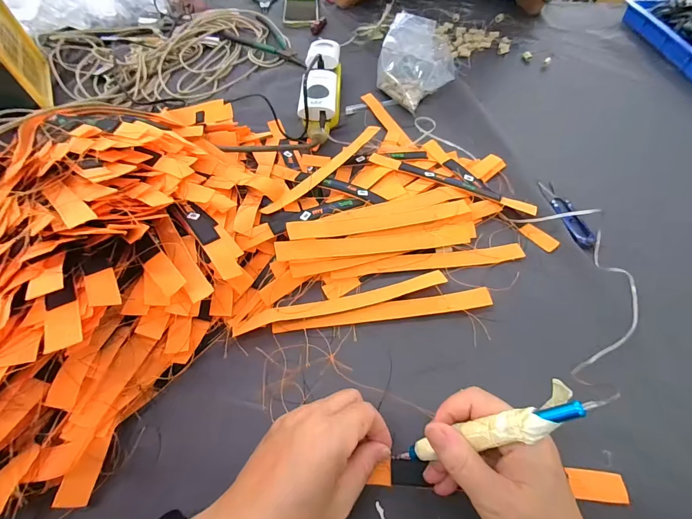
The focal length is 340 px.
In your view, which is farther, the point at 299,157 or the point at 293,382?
the point at 299,157

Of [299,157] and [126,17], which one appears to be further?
[126,17]

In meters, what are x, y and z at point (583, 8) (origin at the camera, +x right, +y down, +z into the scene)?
(0.549, -0.578, 0.785)

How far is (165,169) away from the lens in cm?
36.5

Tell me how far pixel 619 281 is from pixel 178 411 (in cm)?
46.0

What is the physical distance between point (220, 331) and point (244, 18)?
2.378ft

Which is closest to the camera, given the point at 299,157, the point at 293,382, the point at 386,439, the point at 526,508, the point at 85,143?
the point at 526,508

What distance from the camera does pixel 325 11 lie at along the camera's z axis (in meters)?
0.783

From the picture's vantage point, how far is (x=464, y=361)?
328 millimetres

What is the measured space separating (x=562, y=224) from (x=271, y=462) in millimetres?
406

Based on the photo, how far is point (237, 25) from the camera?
2.370 ft

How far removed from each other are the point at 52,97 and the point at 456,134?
656 mm

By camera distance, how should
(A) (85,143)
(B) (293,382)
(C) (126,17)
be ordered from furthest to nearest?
(C) (126,17), (A) (85,143), (B) (293,382)

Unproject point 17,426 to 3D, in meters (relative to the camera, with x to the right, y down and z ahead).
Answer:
(-0.233, 0.119, 0.241)

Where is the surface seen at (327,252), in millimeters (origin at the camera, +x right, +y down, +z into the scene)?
(-20, -7, 370)

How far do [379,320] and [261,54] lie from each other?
1.975ft

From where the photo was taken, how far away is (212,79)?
0.619 m

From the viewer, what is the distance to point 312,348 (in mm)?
327

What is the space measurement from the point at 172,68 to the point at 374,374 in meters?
0.650

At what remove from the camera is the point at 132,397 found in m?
0.277

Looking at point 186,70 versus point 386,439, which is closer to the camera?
point 386,439

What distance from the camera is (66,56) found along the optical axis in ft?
2.101

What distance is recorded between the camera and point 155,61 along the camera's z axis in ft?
2.060
